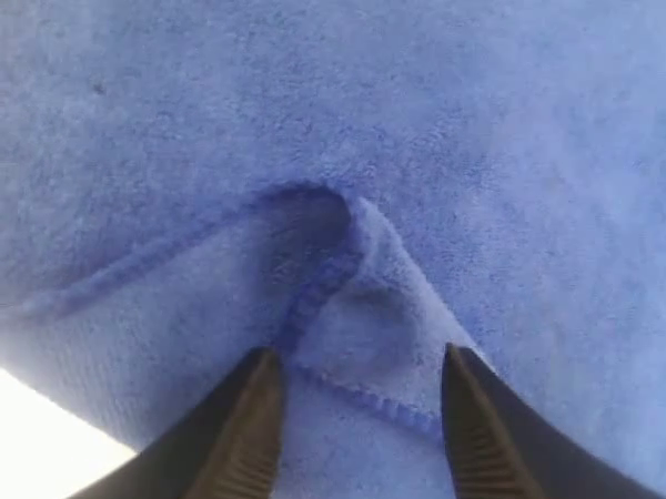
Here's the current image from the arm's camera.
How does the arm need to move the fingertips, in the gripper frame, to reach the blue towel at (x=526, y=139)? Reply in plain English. The TCP reaches the blue towel at (x=526, y=139) after a tool-frame translation of 5 centimetres to the right, 5 centimetres up and 5 centimetres forward.
